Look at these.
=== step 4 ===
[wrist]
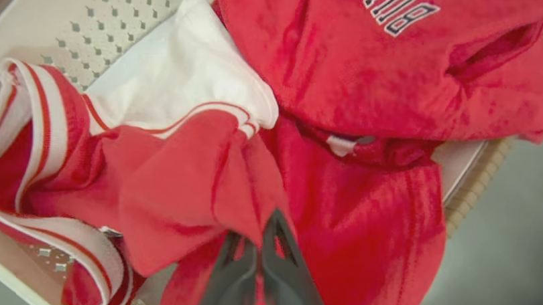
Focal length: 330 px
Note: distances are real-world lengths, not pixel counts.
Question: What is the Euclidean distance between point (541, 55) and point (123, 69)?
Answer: 246 millimeters

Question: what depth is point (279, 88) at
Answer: 175 millimeters

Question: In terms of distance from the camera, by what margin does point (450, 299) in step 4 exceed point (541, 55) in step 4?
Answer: 176 millimeters

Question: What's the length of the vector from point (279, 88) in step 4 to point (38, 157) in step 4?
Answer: 134 millimeters

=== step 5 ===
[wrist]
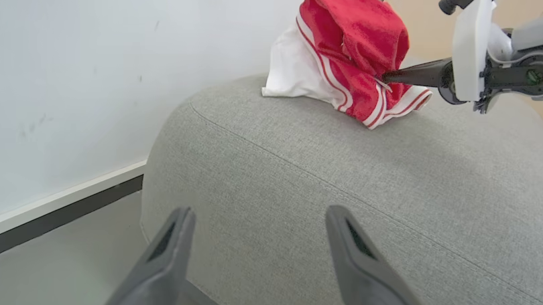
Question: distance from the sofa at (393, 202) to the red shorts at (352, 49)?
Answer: 168 millimeters

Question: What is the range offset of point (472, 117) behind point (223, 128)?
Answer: 117 millimeters

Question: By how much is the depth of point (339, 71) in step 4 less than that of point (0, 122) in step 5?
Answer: 263 millimeters

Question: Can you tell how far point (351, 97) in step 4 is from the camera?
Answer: 166 millimeters

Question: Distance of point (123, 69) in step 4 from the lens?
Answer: 239 millimeters

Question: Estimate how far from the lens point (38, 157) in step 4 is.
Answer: 168 millimeters

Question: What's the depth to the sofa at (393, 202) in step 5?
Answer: 310 millimeters

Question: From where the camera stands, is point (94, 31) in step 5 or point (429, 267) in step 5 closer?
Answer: point (429, 267) in step 5

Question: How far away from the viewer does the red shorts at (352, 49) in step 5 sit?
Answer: 365 millimeters

